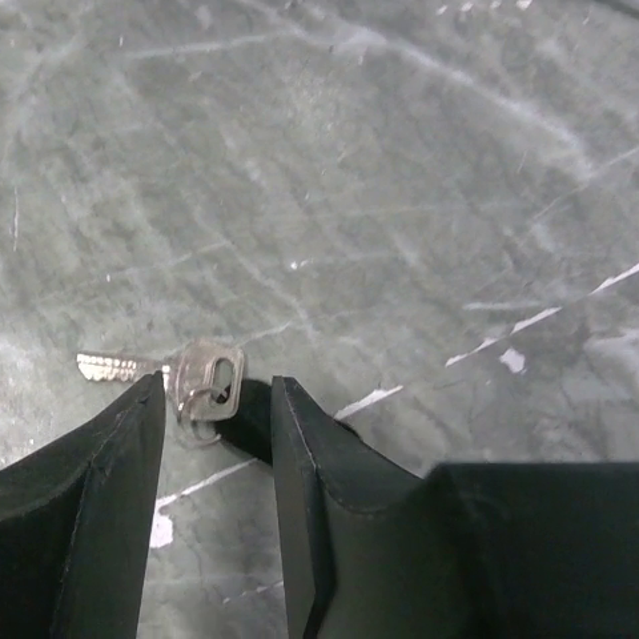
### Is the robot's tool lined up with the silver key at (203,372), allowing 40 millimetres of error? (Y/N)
Y

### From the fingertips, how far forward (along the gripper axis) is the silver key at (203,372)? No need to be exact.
2 centimetres

